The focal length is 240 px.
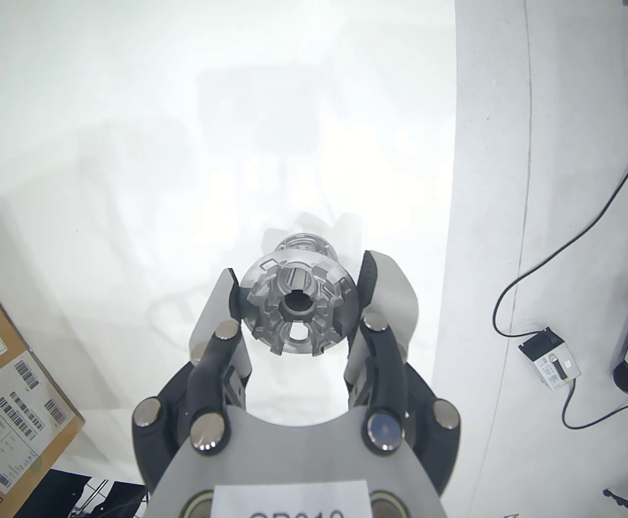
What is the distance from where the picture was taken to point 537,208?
665mm

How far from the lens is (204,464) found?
55mm

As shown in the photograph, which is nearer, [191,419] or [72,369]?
[191,419]

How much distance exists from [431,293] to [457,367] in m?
0.971

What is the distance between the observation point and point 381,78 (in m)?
0.117

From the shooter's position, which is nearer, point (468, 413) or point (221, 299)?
point (221, 299)

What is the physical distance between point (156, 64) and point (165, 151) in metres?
0.046

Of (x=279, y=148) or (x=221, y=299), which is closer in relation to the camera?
(x=221, y=299)

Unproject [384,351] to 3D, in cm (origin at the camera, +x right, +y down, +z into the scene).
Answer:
(2.4, 2.9, 7.1)

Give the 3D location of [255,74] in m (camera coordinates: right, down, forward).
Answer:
(-0.027, -0.096, 0.120)

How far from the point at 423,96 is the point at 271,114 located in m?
0.081

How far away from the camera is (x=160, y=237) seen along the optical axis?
0.531ft

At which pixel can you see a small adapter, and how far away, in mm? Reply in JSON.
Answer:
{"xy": [552, 365], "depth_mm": 782}

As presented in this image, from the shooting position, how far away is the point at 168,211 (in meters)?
0.154

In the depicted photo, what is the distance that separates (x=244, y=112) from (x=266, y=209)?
5.5cm

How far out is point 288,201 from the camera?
0.146 meters

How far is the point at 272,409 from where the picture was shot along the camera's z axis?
0.734 ft

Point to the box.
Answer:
(30, 388)

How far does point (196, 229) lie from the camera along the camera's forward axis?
15.8 cm
